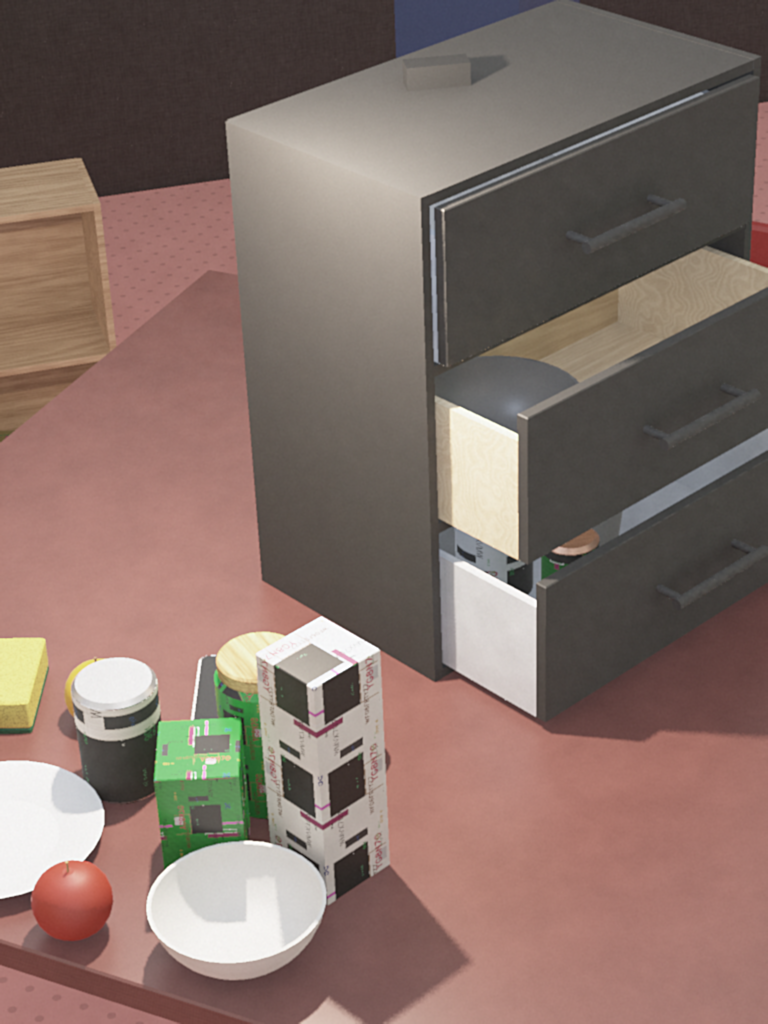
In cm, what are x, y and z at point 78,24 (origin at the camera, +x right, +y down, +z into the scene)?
(-69.9, -111.5, 505.3)

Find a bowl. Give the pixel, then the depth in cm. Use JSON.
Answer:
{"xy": [237, 908], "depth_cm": 180.4}

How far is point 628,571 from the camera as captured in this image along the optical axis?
2.00 metres

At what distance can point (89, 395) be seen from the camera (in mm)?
2580

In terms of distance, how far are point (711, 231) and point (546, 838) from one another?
60.9cm

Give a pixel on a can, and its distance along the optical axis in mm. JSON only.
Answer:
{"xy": [117, 728], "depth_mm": 1886}

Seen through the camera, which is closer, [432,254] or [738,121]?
[432,254]

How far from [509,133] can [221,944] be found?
73.5 centimetres

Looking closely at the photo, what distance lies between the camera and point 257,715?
1843 millimetres

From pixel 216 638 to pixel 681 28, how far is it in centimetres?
368.9

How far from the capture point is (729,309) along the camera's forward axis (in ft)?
6.57

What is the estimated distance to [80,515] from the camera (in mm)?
2351

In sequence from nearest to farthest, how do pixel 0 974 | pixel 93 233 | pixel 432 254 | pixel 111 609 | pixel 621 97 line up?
pixel 432 254 → pixel 621 97 → pixel 111 609 → pixel 0 974 → pixel 93 233

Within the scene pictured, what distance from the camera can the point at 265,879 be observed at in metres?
1.81

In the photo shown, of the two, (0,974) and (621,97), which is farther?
(0,974)

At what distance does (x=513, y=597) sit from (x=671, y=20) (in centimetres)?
377.1

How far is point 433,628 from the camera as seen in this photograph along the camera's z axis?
203.8 centimetres

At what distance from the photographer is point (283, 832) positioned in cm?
181.7

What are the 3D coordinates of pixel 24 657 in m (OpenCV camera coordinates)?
(-0.336, 0.136, 2.067)
